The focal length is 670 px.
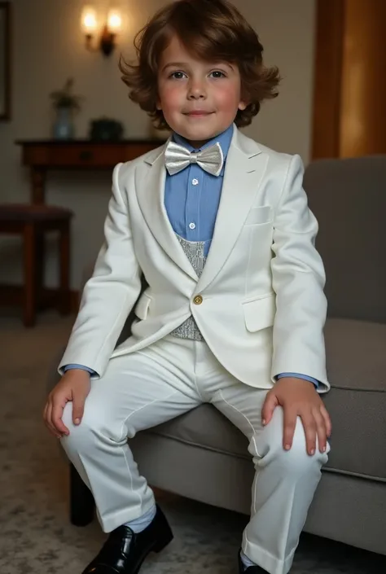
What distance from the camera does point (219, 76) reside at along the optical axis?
1.27 metres

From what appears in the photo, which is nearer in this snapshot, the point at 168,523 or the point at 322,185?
the point at 168,523

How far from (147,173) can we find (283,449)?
607 mm

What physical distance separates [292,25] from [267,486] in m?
3.02

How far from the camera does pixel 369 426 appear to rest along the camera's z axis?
3.57 feet

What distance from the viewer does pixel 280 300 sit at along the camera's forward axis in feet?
3.89

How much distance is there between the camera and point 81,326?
1254mm

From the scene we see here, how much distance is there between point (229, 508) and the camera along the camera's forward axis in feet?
4.10

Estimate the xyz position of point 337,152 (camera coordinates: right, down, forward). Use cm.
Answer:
(78, -72, 362)

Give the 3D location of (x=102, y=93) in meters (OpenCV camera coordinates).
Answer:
(-0.53, -1.13, 3.91)

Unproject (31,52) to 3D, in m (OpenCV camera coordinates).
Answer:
(-0.97, -1.41, 4.04)

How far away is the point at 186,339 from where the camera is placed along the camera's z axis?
1240 mm

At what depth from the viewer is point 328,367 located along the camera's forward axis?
1.19 metres

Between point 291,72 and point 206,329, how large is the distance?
8.80ft

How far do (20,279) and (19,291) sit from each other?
305mm

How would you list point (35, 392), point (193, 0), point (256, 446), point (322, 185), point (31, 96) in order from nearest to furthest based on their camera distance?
point (256, 446) → point (193, 0) → point (322, 185) → point (35, 392) → point (31, 96)

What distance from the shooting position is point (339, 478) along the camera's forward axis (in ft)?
3.73

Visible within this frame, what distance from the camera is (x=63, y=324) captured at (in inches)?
138

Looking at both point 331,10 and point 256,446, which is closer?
point 256,446

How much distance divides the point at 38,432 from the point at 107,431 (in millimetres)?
893

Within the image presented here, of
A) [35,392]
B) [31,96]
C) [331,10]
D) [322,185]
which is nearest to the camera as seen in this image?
[322,185]

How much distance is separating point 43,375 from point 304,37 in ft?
7.33

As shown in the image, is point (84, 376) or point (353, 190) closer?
point (84, 376)
